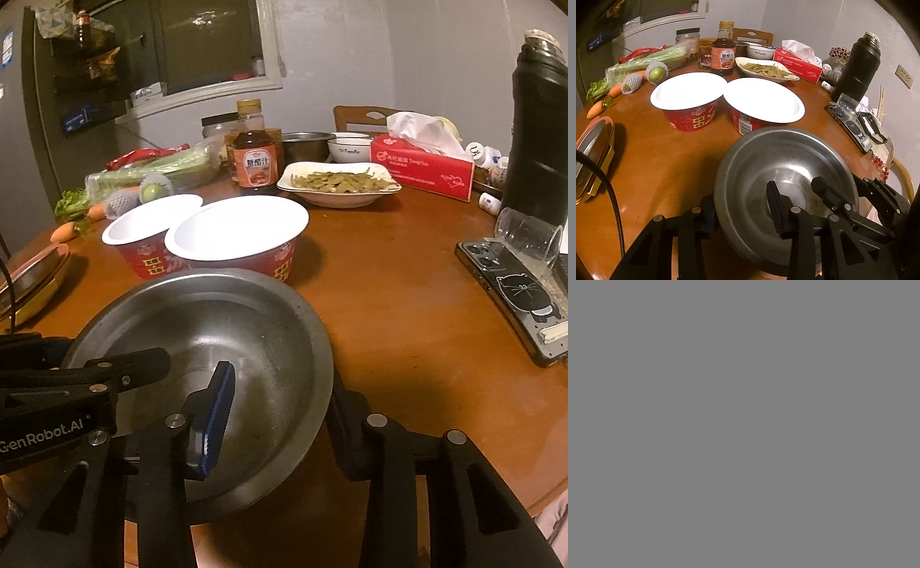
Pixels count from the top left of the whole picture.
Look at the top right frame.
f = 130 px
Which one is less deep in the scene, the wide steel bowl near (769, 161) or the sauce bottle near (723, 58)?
The wide steel bowl

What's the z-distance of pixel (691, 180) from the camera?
Roughly 5.2 in

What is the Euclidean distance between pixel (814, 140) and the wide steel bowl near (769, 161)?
Roughly 2.3 in

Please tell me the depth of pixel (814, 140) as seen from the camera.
Roughly 5.5 in

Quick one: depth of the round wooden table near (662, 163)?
Roughly 5.4 in

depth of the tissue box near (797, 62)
Roughly 13.9 in

